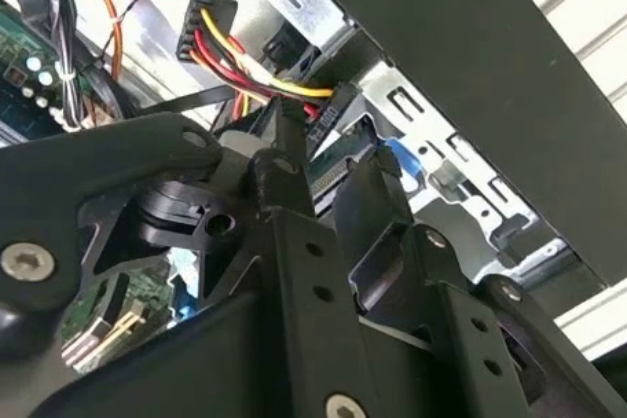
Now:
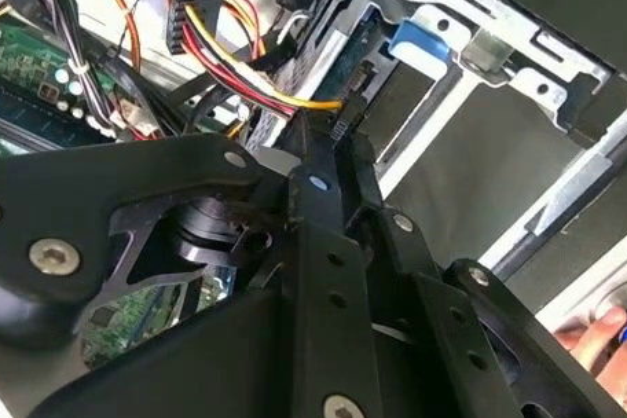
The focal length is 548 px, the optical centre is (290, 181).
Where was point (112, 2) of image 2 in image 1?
[103, 7]
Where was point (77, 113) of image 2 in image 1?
[41, 102]
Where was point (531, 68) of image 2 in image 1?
[481, 197]
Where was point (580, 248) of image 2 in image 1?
hidden
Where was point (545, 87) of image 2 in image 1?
[487, 212]
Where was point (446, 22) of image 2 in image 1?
[425, 149]
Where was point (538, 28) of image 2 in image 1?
[496, 175]
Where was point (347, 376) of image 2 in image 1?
on the gripper
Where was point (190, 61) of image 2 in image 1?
[163, 75]
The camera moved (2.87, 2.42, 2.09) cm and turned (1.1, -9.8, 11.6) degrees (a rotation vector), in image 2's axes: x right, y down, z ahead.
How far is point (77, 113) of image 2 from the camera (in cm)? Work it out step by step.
Same point in image 1: (41, 102)
Lens distortion: small
Corrected for the turn = (41, 102) rotated by (-1.1, 9.8, -11.6) degrees = (138, 156)
Shift in x = 138 - 77 = 61 px
Pixels from centre = 138 - 290 = -152 px
Depth = (focal length * move right - pixels from centre * move ahead) / shift = (548 * 2.87 - (-152) * 2.09) / 61 = (1572.76 - (-317.68)) / 61 = 1890.44 / 61 = 31.0 cm
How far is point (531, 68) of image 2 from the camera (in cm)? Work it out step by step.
Same point in image 1: (481, 197)
Lens distortion: small
Corrected for the turn = (481, 197) rotated by (-1.1, 9.8, -11.6) degrees = (594, 157)
Shift in y = 157 - 68 = 89 px
Pixels from centre = 157 - 181 = -24 px
Depth = (focal length * move down - pixels from centre * move ahead) / shift = (548 * 2.42 - (-24) * 2.09) / 89 = (1326.16 - (-50.16)) / 89 = 1376.32 / 89 = 15.5 cm
